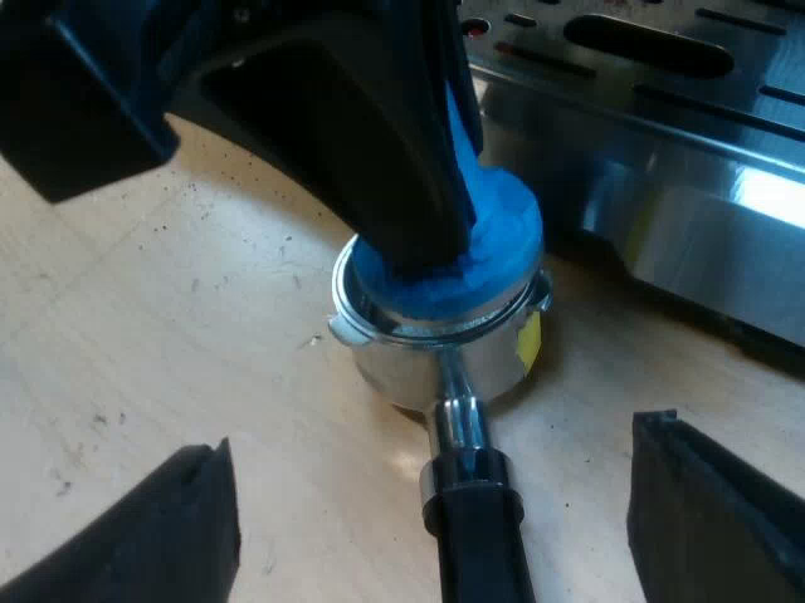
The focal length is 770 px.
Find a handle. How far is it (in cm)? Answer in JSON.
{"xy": [473, 520], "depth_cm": 18.6}
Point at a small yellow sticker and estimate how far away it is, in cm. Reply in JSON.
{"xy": [530, 338], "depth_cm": 21.3}
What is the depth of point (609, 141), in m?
0.228
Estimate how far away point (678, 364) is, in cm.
23.7
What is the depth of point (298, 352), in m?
0.251
